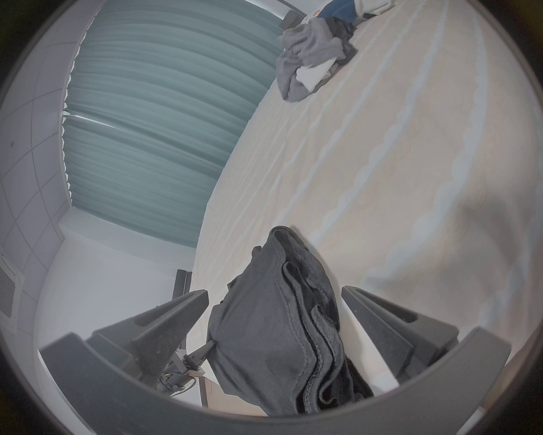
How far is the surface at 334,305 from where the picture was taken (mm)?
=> 107mm
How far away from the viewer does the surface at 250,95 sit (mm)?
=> 1147mm
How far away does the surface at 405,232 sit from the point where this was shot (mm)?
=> 85mm
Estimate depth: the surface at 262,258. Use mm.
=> 187mm
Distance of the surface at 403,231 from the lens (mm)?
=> 87mm
